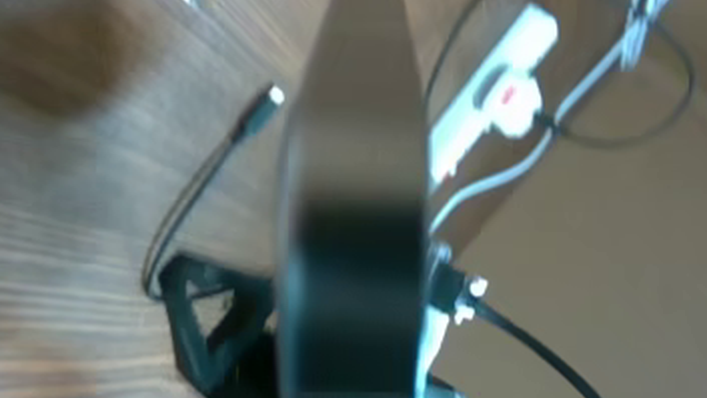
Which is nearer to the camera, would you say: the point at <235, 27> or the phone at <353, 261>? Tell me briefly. The phone at <353, 261>, I think.
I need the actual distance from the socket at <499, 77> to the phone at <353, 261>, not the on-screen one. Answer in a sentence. The distance is about 554 mm.
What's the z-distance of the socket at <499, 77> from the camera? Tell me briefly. Approximately 577 mm.
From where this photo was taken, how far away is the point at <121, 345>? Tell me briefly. Somewhere near 431 mm.
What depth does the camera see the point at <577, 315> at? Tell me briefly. Approximately 928 mm.
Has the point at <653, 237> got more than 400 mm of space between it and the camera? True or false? true
